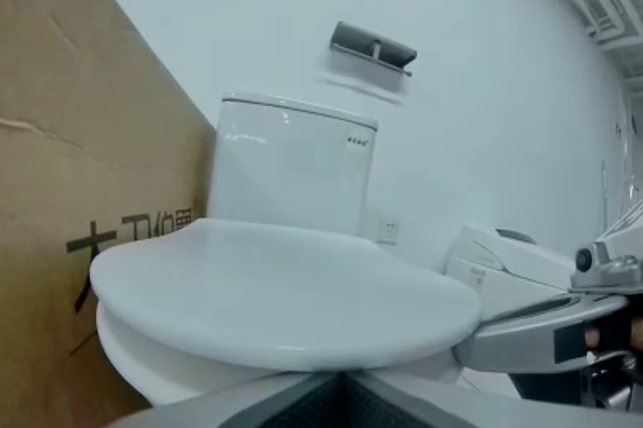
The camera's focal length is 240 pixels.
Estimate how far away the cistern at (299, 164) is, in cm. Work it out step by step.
Physical size ~ 33.8 cm
Edges: (215, 154), (369, 173)
Size in pixels = sqrt((369 - 215)**2 + (173 - 154)**2) = 155 px
Distance = focal length * physical size / size in pixels = 240 * 33.8 / 155 = 52.3 cm
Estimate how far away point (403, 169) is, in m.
0.829
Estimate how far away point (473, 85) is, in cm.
84.5
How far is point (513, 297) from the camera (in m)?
0.576
